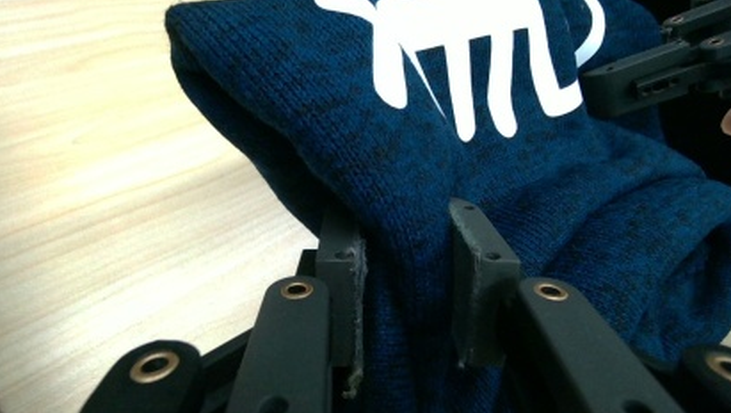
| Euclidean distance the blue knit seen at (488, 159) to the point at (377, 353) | 0.065 m |
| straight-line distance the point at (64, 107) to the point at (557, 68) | 0.301 m |
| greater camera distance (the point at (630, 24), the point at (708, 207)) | the point at (630, 24) |
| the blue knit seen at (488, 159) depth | 0.115 m |
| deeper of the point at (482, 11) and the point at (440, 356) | the point at (482, 11) |
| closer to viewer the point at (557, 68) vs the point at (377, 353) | the point at (377, 353) |
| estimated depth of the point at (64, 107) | 0.262 m |
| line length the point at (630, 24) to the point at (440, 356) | 0.178 m |
